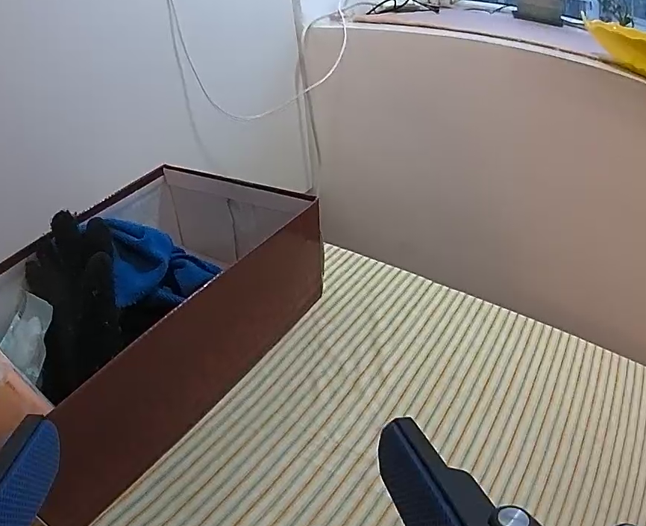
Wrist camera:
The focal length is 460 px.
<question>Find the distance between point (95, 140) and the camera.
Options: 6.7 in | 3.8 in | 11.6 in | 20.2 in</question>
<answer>20.2 in</answer>
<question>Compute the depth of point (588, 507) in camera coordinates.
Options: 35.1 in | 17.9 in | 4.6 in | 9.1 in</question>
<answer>9.1 in</answer>
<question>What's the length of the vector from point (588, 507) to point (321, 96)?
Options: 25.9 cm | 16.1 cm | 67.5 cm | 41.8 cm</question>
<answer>67.5 cm</answer>
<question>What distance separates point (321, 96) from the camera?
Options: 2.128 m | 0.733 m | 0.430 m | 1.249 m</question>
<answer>0.733 m</answer>
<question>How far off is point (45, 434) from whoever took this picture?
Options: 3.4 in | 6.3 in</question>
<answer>3.4 in</answer>
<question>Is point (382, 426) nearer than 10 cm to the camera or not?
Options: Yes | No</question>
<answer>No</answer>
